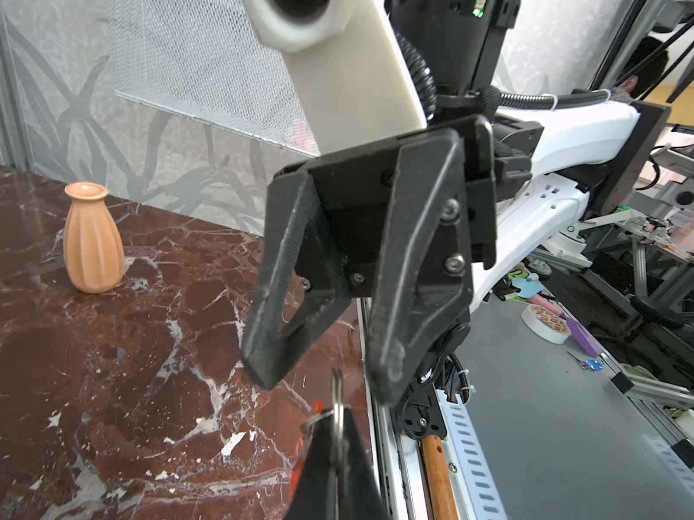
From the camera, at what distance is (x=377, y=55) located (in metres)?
0.105

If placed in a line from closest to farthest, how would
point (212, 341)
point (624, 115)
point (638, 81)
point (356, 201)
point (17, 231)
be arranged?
point (356, 201), point (624, 115), point (212, 341), point (17, 231), point (638, 81)

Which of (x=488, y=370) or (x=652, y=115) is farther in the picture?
(x=488, y=370)

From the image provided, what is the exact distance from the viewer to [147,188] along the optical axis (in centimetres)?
61.7

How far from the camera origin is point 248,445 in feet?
0.959

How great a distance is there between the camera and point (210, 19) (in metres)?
0.472

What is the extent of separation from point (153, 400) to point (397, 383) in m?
0.326

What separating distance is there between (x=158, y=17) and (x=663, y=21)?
2.706ft

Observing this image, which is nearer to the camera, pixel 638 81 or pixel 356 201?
pixel 356 201

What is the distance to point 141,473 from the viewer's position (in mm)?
247

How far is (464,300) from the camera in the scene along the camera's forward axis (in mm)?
119

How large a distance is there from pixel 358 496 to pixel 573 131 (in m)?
0.338

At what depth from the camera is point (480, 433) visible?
0.394 meters

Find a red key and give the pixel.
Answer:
[296,477]

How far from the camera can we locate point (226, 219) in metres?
0.658

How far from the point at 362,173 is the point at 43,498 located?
32.9cm

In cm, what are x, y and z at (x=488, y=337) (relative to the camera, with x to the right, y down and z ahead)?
(27.3, 14.1, 57.9)

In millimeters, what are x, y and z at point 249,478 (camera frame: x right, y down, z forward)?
(-92, 191, 271)
